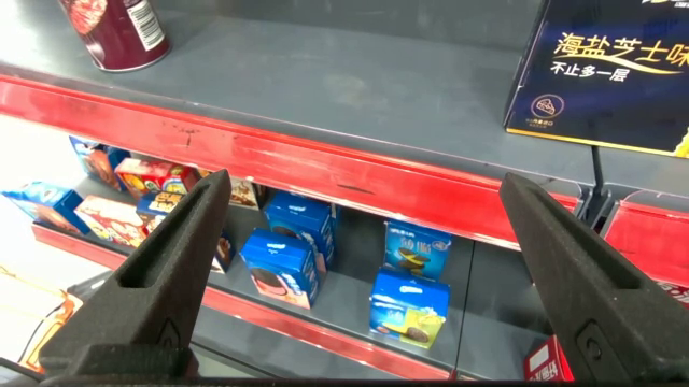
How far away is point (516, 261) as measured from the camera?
60.0 cm

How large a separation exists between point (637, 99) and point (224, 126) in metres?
0.253

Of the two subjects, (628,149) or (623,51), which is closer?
(623,51)

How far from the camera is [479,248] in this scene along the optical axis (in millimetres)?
619

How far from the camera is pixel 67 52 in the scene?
324 millimetres

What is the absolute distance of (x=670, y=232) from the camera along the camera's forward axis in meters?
0.186

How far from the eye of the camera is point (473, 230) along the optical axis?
22.5 centimetres

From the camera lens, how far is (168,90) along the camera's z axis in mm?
276

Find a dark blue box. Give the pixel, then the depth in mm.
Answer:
[608, 71], 182 mm

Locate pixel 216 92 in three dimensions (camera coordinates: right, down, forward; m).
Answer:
(-0.097, -0.077, 0.271)

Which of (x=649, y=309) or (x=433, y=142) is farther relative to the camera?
(x=433, y=142)

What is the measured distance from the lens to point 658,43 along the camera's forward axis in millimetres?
167

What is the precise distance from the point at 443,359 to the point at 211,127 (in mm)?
460

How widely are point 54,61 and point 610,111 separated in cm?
43.0

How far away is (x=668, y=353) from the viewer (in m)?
0.063

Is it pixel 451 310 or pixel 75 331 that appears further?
pixel 451 310

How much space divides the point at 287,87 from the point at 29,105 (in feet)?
0.793

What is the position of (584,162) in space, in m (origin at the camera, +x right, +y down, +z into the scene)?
(0.142, -0.018, 0.206)
